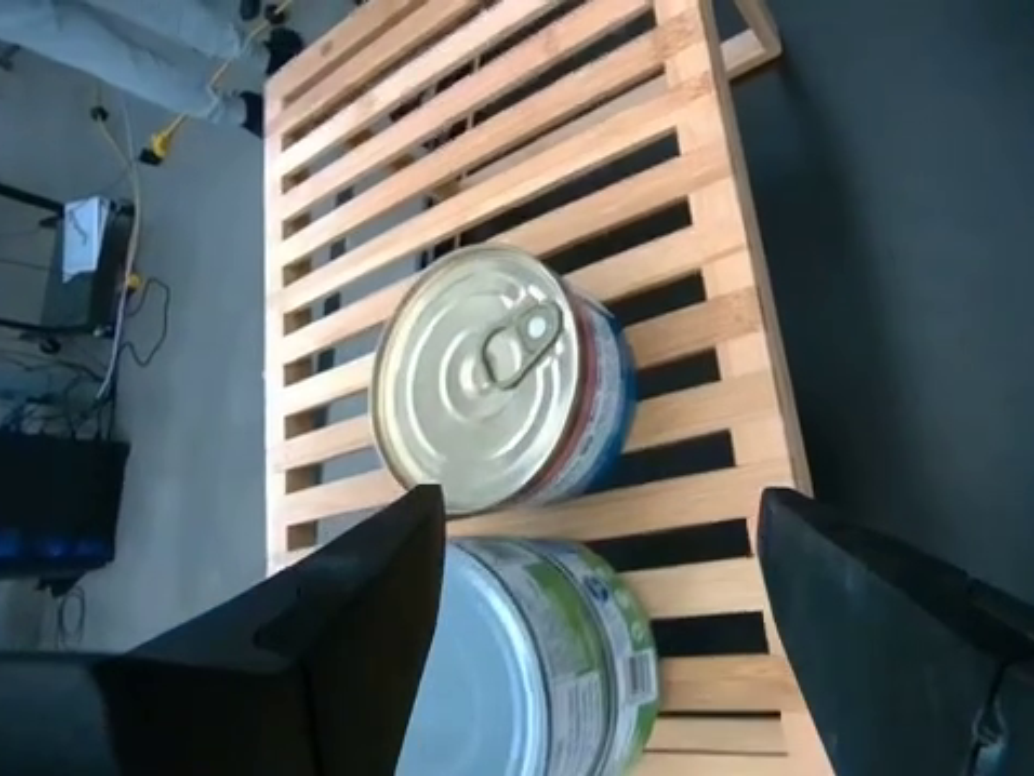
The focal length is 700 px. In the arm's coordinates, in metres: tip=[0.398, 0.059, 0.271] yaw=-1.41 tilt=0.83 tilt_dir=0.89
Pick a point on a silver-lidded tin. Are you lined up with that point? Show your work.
Silver-lidded tin: pixel (494, 379)
Where the gripper would land if lowered vertically: (915, 545)
Offset right in the picture ≈ -0.080 m
Offset up in the picture ≈ 0.049 m
Picture right, in the arm's axes = (cos(yaw), sin(yaw)) = (cos(-1.41), sin(-1.41)) = (0.160, -0.987)
Picture up, in the arm's axes = (-sin(yaw), cos(yaw)) = (0.987, 0.160)
Move = offset right * picture right + offset up * picture up = -0.080 * (0.160, -0.987) + 0.049 * (0.987, 0.160) = (0.036, 0.087) m
Target = tip + move = (0.398, 0.059) + (0.036, 0.087) = (0.434, 0.146) m
Distance to move = sqrt(0.036^2 + 0.087^2) = 0.094 m
Lined up (within 0.02 m)? 0.094 >= 0.02, so no
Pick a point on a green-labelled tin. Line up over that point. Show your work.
Green-labelled tin: pixel (539, 647)
Where the gripper would land if lowered vertically: (915, 545)
Offset right in the picture ≈ -0.048 m
Offset up in the picture ≈ -0.027 m
Picture right, in the arm's axes = (cos(yaw), sin(yaw)) = (cos(-1.41), sin(-1.41)) = (0.160, -0.987)
Picture up, in the arm's axes = (-sin(yaw), cos(yaw)) = (0.987, 0.160)
Move = offset right * picture right + offset up * picture up = -0.048 * (0.160, -0.987) + (-0.027) * (0.987, 0.160) = (-0.034, 0.043) m
Target = tip + move = (0.398, 0.059) + (-0.034, 0.043) = (0.364, 0.102) m
Distance to move = sqrt((-0.034)^2 + 0.043^2) = 0.055 m
Lined up before moving (within 0.02 m)? 0.055 >= 0.02, so no
